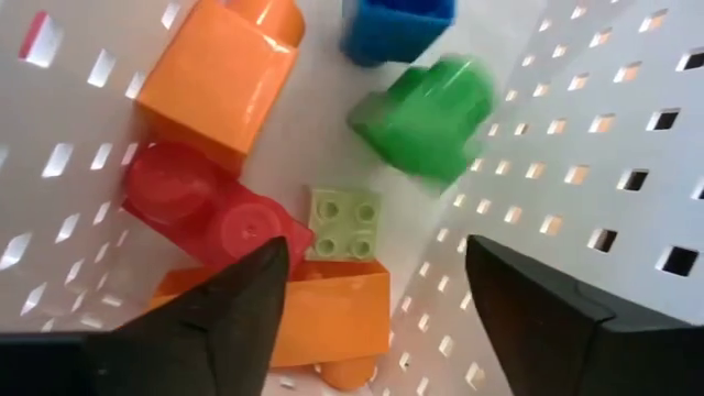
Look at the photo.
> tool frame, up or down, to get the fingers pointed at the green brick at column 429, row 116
up
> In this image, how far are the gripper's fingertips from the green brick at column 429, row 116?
56 mm
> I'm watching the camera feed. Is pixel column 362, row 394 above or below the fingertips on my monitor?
below
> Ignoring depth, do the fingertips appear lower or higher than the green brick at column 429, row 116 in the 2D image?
lower
